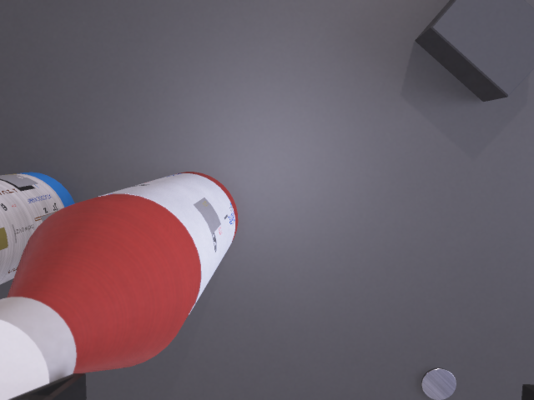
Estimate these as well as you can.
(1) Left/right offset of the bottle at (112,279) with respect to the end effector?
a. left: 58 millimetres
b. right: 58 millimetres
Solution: a
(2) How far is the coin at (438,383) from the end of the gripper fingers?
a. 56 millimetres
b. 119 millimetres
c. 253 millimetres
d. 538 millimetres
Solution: c
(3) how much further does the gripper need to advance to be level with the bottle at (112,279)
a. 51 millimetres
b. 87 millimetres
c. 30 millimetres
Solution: c
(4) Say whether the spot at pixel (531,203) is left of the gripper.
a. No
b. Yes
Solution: a
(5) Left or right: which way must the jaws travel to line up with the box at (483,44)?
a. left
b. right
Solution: b
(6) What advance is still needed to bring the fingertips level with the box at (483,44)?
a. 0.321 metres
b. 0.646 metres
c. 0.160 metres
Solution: c
